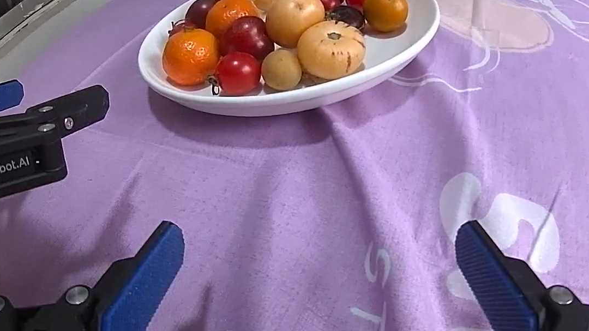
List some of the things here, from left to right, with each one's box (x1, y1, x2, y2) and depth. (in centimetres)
1. orange tangerine: [162, 28, 220, 86]; 22.8 cm
2. red cherry tomato: [209, 52, 261, 97]; 21.6 cm
3. red cherry tomato: [219, 16, 275, 62]; 23.1 cm
4. pale yellow round fruit: [261, 49, 303, 91]; 21.6 cm
5. pale yellow round fruit: [297, 21, 366, 80]; 21.0 cm

